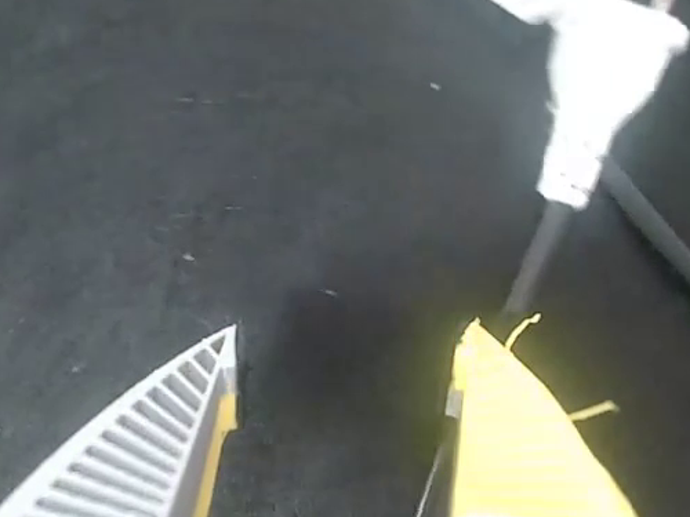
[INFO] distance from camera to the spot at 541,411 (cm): 10.4
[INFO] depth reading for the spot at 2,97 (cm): 12.9
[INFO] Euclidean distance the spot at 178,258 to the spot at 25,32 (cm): 5.7
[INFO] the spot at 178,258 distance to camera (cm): 13.6
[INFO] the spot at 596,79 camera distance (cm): 12.7
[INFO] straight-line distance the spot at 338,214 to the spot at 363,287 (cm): 1.7
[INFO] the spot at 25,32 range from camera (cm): 12.8
